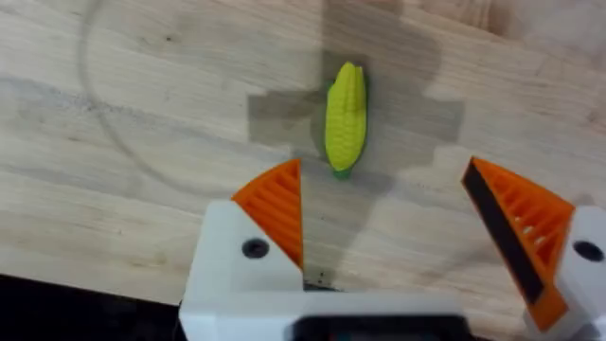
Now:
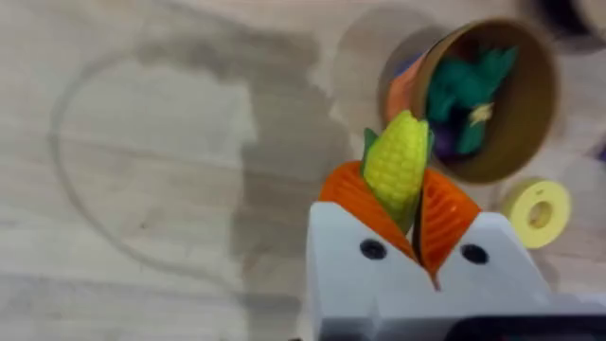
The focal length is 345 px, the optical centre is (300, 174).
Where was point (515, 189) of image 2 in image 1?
out of view
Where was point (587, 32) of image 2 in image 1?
out of view
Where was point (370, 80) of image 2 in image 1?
out of view
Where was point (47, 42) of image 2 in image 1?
out of view
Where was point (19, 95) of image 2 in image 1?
out of view
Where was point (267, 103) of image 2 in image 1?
out of view
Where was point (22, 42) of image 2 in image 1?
out of view
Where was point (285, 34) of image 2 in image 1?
out of view
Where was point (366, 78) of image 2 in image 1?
out of view
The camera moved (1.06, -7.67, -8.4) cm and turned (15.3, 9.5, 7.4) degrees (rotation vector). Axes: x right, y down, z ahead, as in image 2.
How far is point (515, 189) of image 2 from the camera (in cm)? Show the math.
Match in image 1: out of view, so can't triangulate
Depth by eye ≈ 44.5 cm
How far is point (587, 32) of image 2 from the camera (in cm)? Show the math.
Match in image 1: out of view, so can't triangulate
Depth by eye ≈ 43.8 cm
